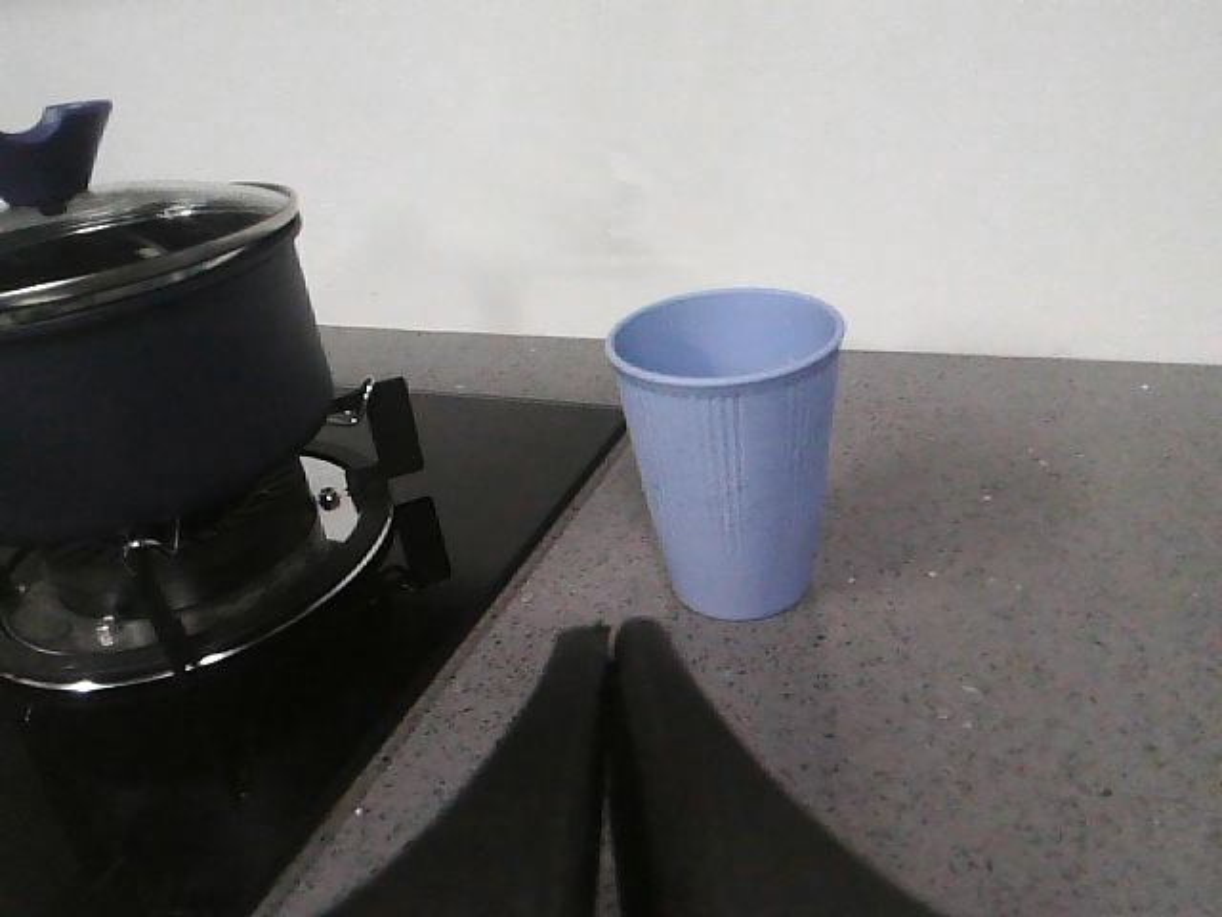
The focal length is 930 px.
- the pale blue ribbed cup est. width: 0.07 m
